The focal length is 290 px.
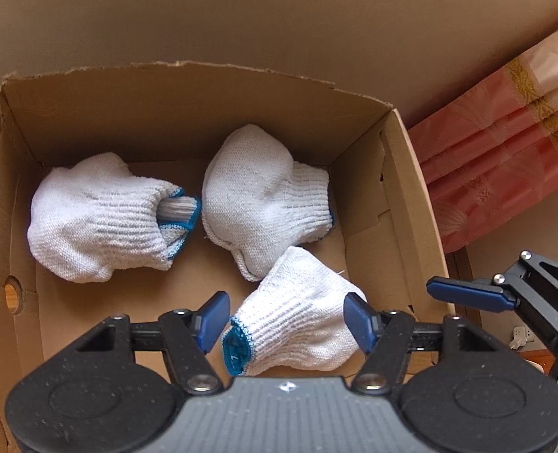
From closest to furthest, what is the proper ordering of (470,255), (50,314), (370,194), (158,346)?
(158,346) < (50,314) < (370,194) < (470,255)

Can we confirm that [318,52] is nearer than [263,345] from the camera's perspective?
No

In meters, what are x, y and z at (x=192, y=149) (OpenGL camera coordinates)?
(-0.071, 0.063, -0.224)

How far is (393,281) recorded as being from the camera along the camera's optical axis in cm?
21.6

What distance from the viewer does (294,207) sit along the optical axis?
223 millimetres

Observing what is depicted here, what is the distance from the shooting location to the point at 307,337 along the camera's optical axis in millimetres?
191

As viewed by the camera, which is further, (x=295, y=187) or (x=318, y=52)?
(x=318, y=52)

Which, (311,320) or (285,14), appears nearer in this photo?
(311,320)

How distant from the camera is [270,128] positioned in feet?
0.710

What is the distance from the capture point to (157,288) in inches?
7.97

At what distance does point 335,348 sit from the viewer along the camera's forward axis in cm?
20.1

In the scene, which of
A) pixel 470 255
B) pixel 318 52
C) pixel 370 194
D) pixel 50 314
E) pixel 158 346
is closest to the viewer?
pixel 158 346

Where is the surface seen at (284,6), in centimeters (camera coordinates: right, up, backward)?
(0.5, 32.8, -33.9)

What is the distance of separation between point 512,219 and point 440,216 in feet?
1.363

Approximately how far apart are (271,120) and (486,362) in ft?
0.660

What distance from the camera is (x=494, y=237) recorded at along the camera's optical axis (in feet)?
3.274

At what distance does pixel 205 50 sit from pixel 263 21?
106mm

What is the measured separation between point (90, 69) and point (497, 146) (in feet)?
2.806

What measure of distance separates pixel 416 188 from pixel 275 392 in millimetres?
182

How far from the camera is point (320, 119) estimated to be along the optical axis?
215 millimetres

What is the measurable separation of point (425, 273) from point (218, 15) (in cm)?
42.0

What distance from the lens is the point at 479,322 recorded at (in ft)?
3.470

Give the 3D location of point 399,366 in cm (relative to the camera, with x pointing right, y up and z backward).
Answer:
(3.1, -3.6, -6.4)
